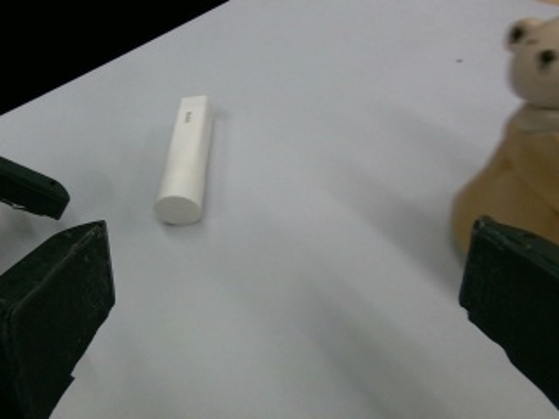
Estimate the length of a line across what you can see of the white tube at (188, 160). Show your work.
True size ≈ 2.1 cm
Opposite edges: (168, 158), (206, 162)
Size in the image = √((206 - 168)² + (162 - 158)²) = 38 px
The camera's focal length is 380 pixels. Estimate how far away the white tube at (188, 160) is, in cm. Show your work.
Distance from the camera = focal length · true size / size in the image = 380 · 2.1 / 38 = 21.0 cm
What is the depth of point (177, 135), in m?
0.23
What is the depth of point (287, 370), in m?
0.15
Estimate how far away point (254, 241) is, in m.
0.20
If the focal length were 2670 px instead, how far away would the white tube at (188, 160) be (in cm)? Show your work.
Distance from the camera = focal length · true size / size in the image = 2670 · 2.1 / 38 = 147.6 cm
